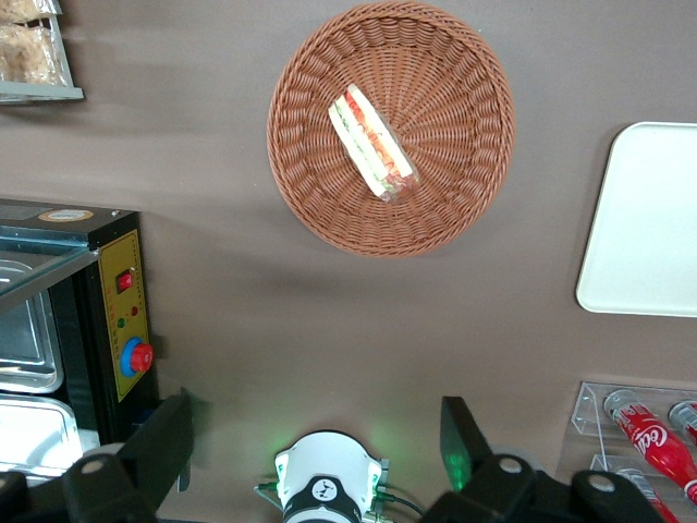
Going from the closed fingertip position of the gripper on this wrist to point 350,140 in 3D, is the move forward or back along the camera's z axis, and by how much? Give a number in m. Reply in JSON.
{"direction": "forward", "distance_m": 0.320}

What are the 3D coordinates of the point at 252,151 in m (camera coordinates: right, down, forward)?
(-0.134, -0.156, 0.570)

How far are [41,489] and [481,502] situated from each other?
105mm

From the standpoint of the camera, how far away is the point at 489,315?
2.094 feet

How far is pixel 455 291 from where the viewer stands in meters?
0.627

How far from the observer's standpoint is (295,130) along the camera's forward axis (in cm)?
53.3

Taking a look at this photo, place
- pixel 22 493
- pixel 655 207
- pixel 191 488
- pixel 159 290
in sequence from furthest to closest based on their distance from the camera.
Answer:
pixel 191 488
pixel 159 290
pixel 655 207
pixel 22 493

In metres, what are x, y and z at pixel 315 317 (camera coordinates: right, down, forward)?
(-0.056, 0.078, 0.654)

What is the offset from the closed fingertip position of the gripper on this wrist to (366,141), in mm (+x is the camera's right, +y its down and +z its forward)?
(29, -193, 307)

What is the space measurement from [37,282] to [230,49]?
0.348 m

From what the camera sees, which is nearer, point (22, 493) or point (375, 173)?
point (22, 493)

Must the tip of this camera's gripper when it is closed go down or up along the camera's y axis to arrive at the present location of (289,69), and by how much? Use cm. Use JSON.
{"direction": "up", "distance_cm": 27.8}

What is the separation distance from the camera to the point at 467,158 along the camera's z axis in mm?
544

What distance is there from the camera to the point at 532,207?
57.7cm

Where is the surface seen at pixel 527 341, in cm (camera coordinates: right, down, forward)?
(27.2, 11.5, 65.1)

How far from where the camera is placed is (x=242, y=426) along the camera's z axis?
73.8 centimetres

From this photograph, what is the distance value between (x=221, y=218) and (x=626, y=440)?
0.749 meters

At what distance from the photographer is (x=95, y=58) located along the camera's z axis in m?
0.538

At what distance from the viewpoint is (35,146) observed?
582mm

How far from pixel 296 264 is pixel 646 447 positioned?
57.7 cm

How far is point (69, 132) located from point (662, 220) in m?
0.819

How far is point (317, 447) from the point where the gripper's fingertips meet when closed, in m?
0.585

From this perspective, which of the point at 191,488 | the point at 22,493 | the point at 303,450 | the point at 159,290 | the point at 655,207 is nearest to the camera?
the point at 22,493

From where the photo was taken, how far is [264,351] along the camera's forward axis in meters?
0.681

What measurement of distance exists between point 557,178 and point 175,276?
564mm

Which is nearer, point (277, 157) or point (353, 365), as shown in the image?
point (277, 157)

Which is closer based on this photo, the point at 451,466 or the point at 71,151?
the point at 451,466
